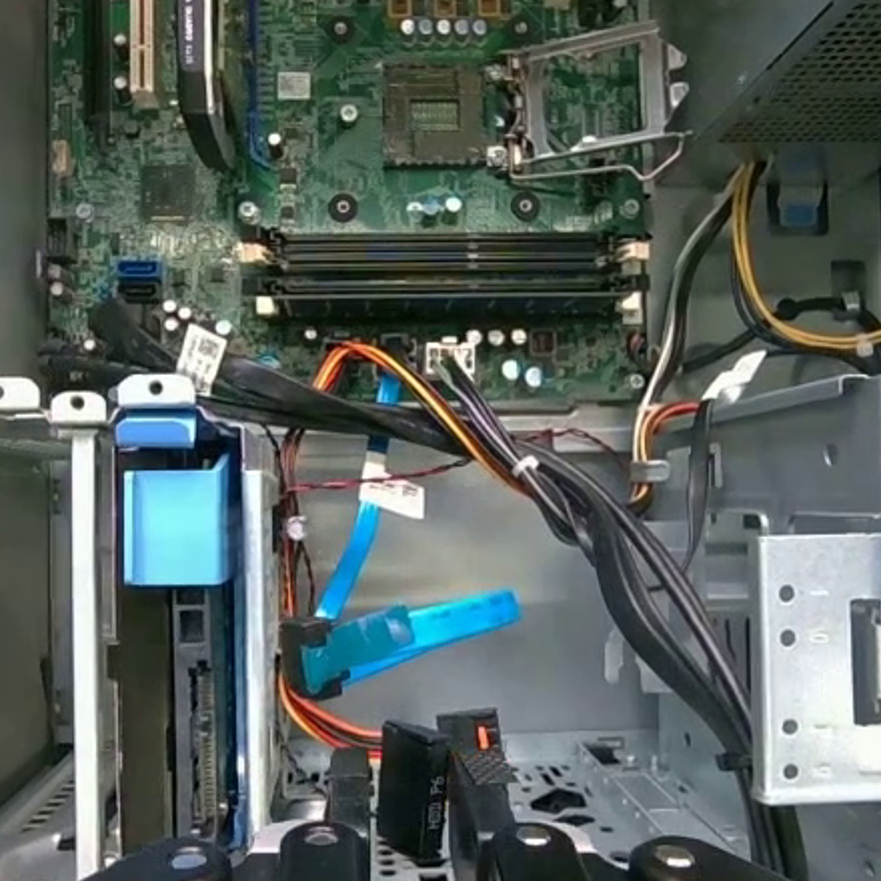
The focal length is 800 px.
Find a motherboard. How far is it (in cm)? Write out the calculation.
Pixel: (279, 161)
Edge pixels: (51, 198), (643, 198)
Span in the image = 643 − 51 = 592 px
True span ≈ 24.2 cm
Depth = focal length × true span / span in the image = 800 × 24.2 / 592 = 32.7 cm
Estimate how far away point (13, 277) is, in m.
0.283
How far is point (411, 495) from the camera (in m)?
0.280
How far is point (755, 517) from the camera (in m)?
0.241
